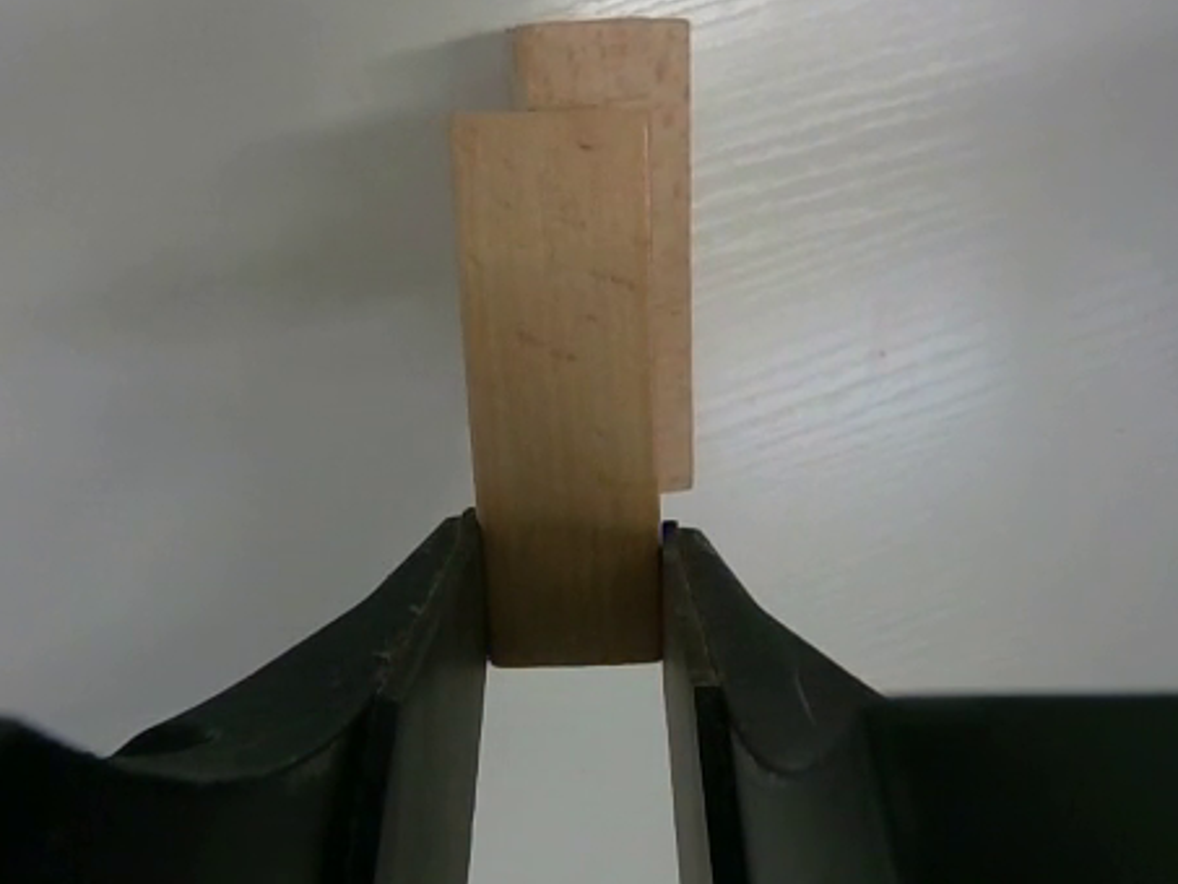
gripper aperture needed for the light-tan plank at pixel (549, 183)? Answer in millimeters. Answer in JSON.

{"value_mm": 23}

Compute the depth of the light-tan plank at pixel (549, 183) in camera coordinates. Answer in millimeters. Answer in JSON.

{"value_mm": 122}

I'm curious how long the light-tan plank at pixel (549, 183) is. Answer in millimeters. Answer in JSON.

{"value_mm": 71}

